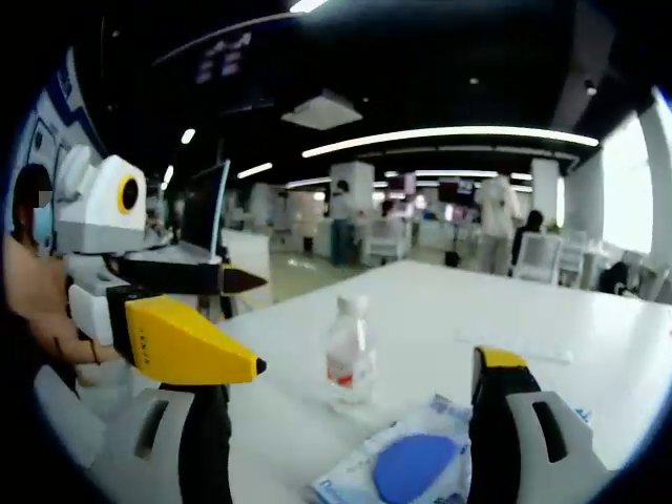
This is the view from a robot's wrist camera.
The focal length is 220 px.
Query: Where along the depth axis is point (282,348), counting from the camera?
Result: 39.6 centimetres, roughly.
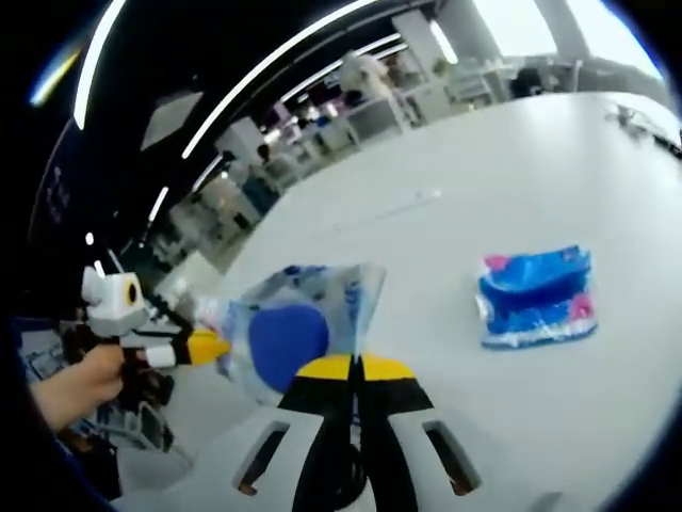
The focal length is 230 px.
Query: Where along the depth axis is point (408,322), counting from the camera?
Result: 24.8 centimetres, roughly.
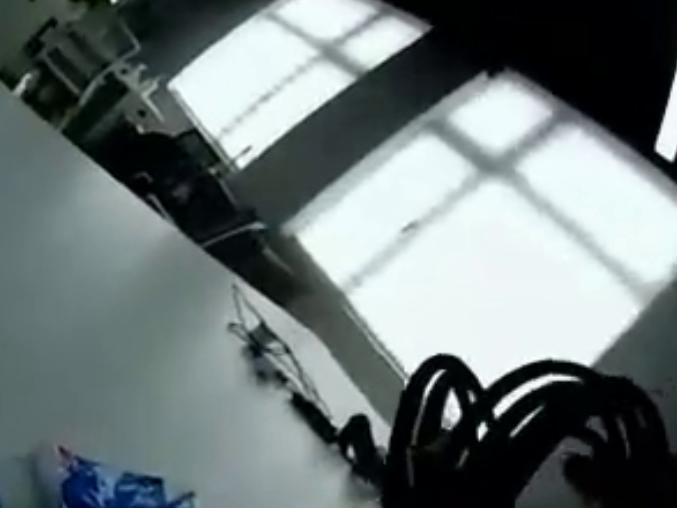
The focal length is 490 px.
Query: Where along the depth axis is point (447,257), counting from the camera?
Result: 243.9 centimetres, roughly.
